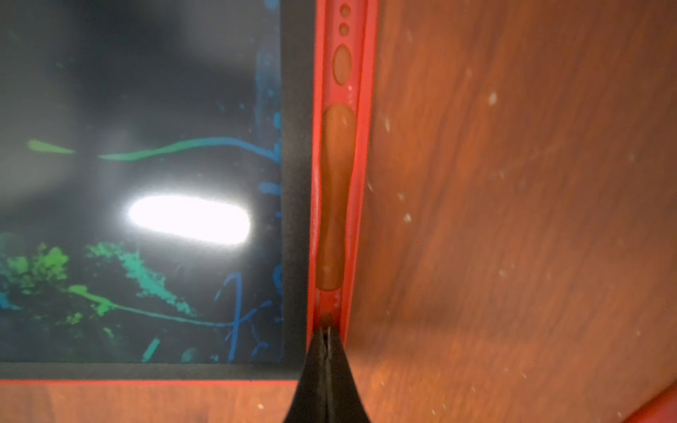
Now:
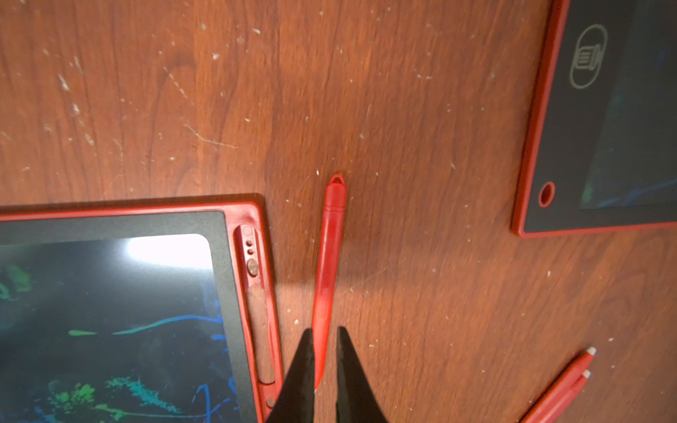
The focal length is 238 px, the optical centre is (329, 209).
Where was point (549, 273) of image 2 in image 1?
out of view
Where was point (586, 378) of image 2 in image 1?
out of view
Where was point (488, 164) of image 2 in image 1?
out of view
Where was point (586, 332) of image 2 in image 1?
out of view
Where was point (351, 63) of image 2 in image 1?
out of view
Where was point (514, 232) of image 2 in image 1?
out of view
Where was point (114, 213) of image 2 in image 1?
out of view
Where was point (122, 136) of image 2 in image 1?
out of view
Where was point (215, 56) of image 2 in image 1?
out of view
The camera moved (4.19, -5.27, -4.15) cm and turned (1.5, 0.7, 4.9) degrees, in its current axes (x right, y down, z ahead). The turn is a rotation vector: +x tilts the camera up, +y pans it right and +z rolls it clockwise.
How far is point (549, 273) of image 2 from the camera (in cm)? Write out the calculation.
Same point in image 1: out of view, so can't triangulate
Estimated depth: about 13.1 cm
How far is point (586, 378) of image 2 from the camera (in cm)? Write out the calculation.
Same point in image 1: out of view, so can't triangulate
Estimated depth: about 15.3 cm
